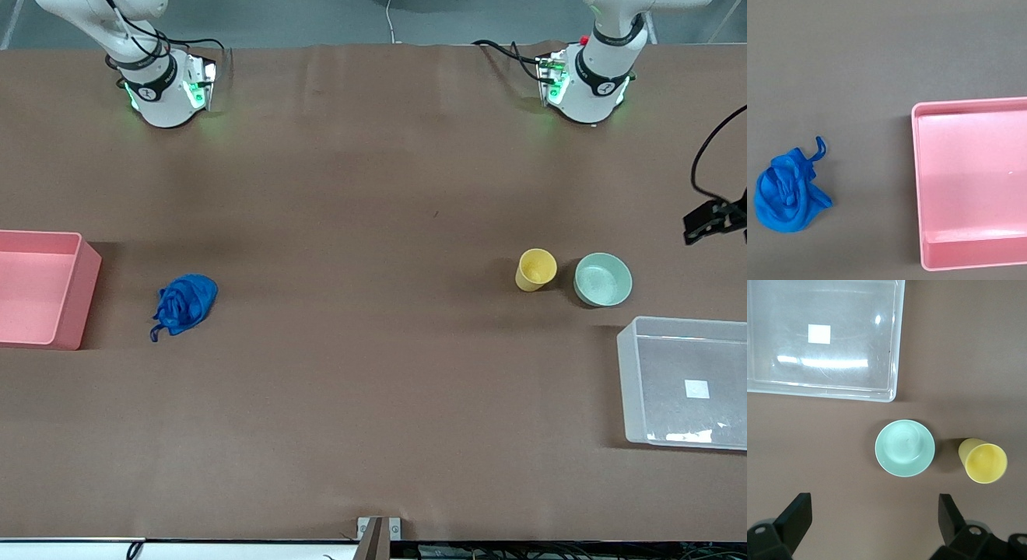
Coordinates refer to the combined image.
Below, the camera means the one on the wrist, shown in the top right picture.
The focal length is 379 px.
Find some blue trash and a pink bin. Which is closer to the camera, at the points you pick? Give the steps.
Blue trash: pixel (789, 196), depth ≈ 56.9 cm
Pink bin: pixel (1025, 180), depth ≈ 62.7 cm
Depths: 56.9 < 62.7
Answer: blue trash
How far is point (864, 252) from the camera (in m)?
0.65
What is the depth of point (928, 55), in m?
0.59
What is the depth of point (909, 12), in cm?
57.8
